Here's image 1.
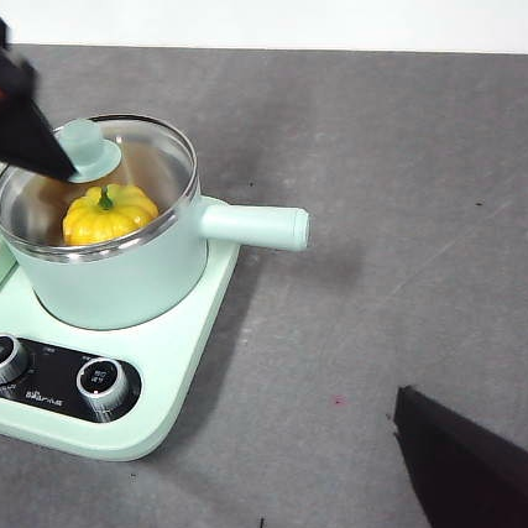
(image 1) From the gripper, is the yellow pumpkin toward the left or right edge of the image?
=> left
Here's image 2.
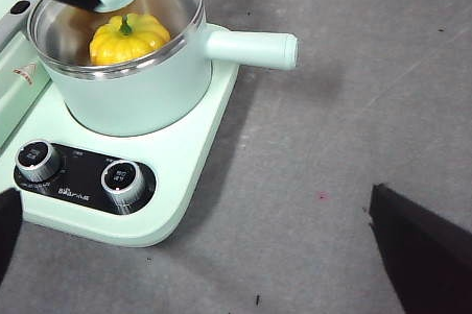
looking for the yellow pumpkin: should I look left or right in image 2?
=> left
